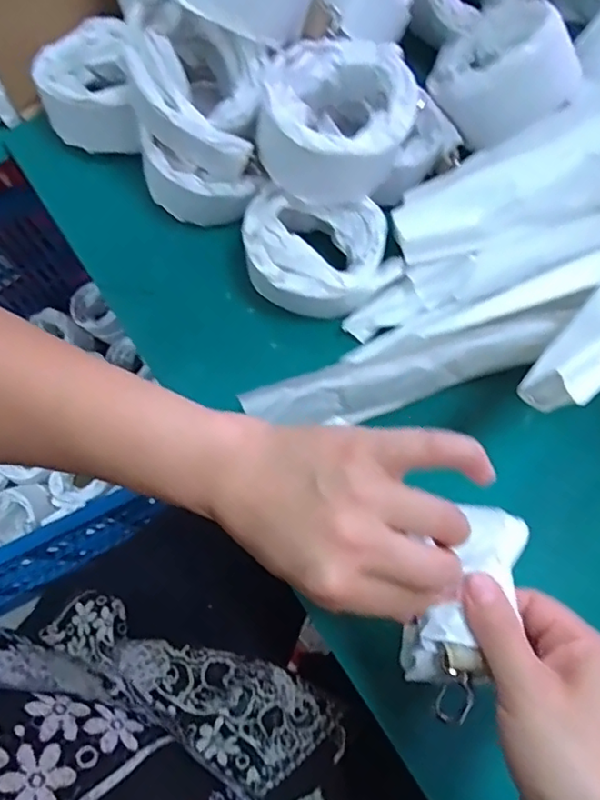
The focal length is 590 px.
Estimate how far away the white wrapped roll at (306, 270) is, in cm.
40.8
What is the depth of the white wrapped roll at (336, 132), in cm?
37.8
